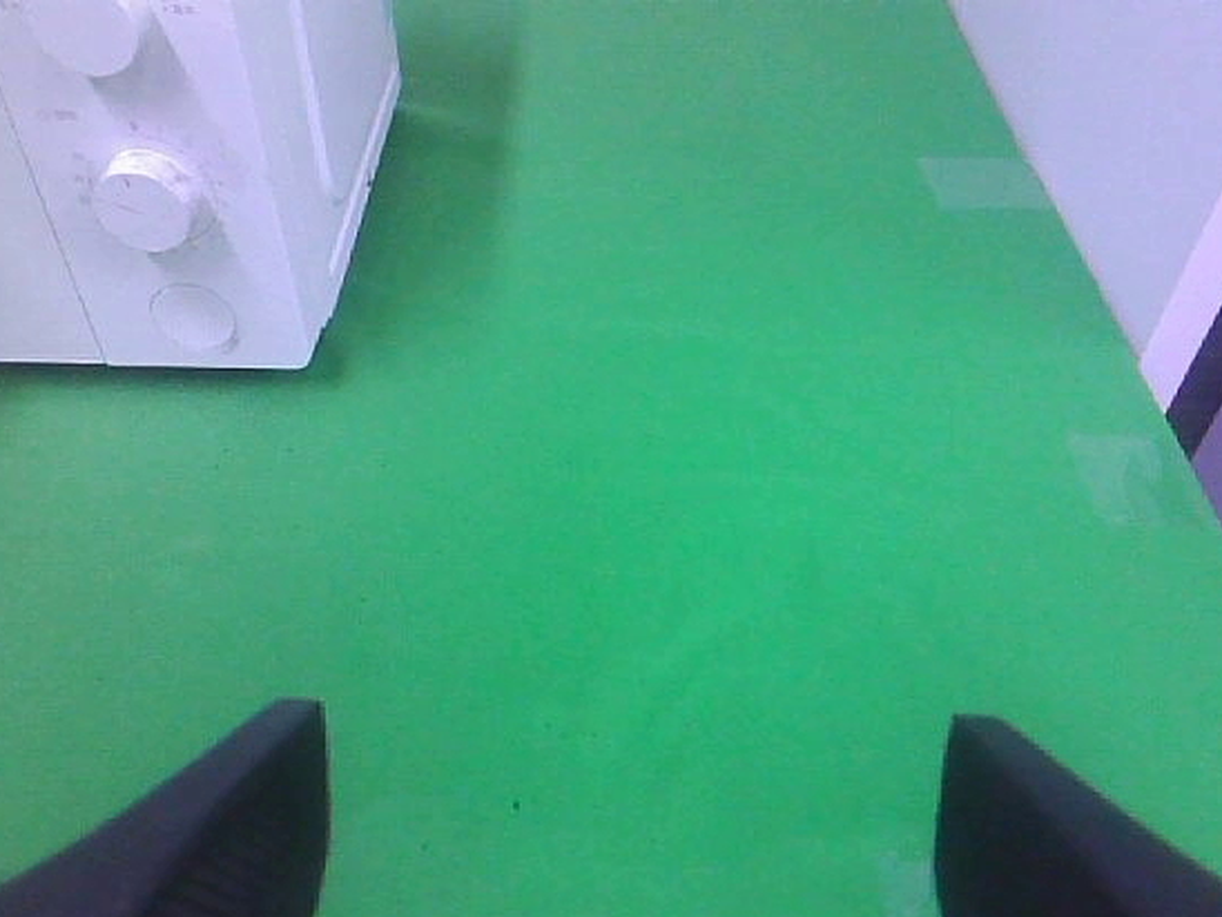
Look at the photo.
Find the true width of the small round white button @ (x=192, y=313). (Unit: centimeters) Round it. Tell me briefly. Somewhere near 3 cm.
